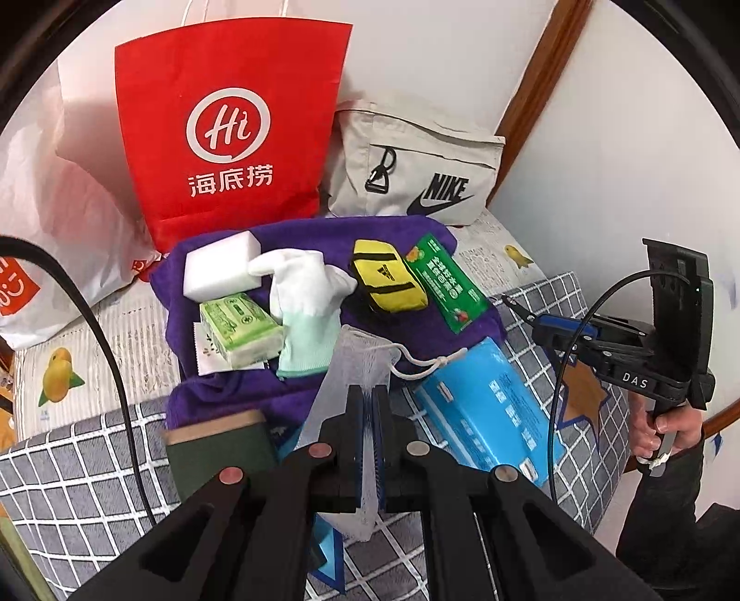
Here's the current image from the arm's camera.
| shallower of the white sponge block near (218,264) and the green packet near (444,282) | white sponge block |
| farther from lens, the beige Nike bag near (416,171) or the red paper bag near (227,134) | beige Nike bag |
| spatial distance the purple towel near (218,398) to the yellow pouch near (389,287) (meters) | 0.208 |
| distance camera to the green tissue pack near (241,333) (meters) | 0.210 |
| direct distance the white sponge block near (218,264)–the beige Nike bag near (416,171) (meters) | 0.278 |
| the purple towel near (218,398) depth from viewpoint (meters) | 0.204 |
